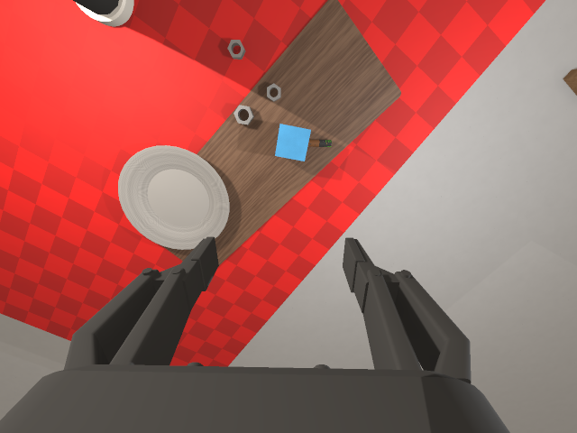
Q: Distance from camera to the plate at [173, 197] minus distance to the block at [292, 142]: what is it?
[A] 2.4 inches
[B] 3.5 inches
[C] 7.8 inches
[D] 5.3 inches
A: B
Q: Please report the distance between the lens and the battery at [319, 143].
[A] 10.3 inches
[B] 3.4 inches
[C] 5.9 inches
[D] 18.0 inches
A: D
Q: For the log: distance between the battery at [319, 143] and the block at [292, 142]?
[A] 1.7 inches
[B] 2.8 inches
[C] 7.6 inches
[D] 4.6 inches
A: B
Q: Quick sanity check: the nut at [239, 110] more than 8 inches out from the camera?
[A] Yes
[B] No
A: A
Q: Please give distance of the point at [97, 174] from the point at [22, 390].
[A] 449.4 inches
[B] 98.4 inches
[C] 270.9 inches
[D] 163.3 inches
A: B
Q: Give the depth of the point at [27, 49] relative to the camera.
[A] 16.0 inches
[B] 63.6 inches
[C] 126.7 inches
[D] 31.9 inches
A: A
